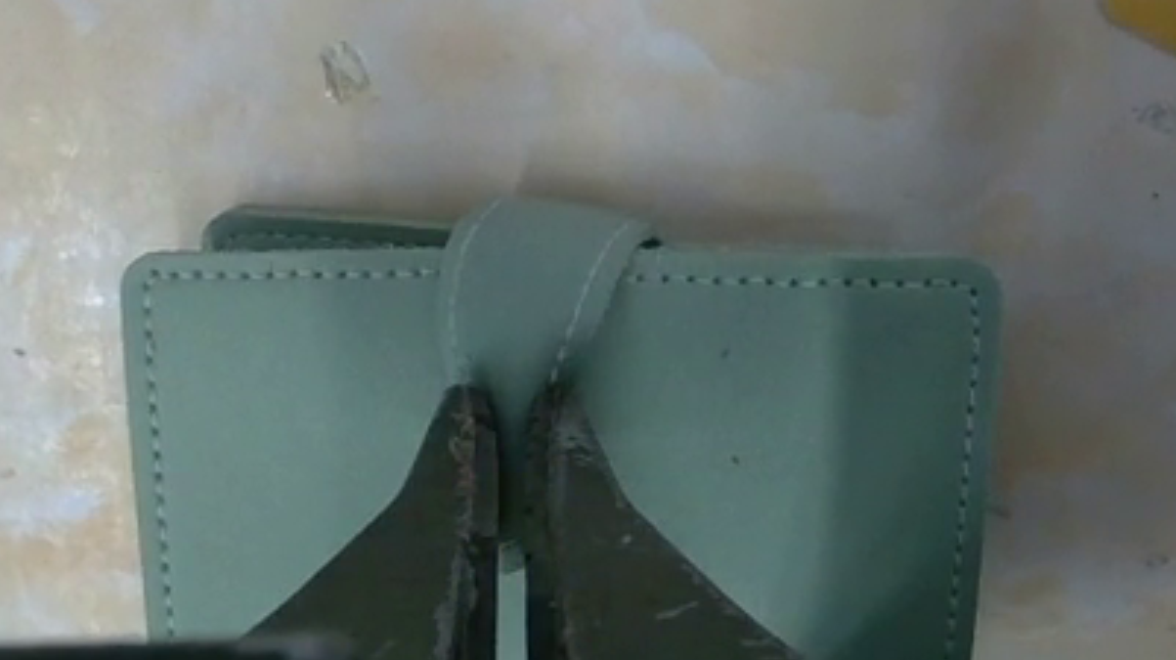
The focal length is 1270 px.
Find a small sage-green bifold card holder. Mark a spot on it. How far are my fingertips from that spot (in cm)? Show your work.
Where the fingertips would meet: at (519, 426), depth: about 14.9 cm
Small sage-green bifold card holder: at (778, 371), depth: about 14.8 cm
Forward = object depth - fingertip depth = 14.8 - 14.9 = -0.1 cm
Right of the fingertips: about 3.0 cm
Down from the fingertips: about -0.6 cm
Total distance = sqrt(forward^2 + right^2 + down^2) = sqrt((-0.1)^2 + 3.0^2 + (-0.6)^2) = 3.1 cm
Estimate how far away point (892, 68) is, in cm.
16.0
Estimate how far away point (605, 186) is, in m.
0.167
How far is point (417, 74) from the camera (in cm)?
16.6
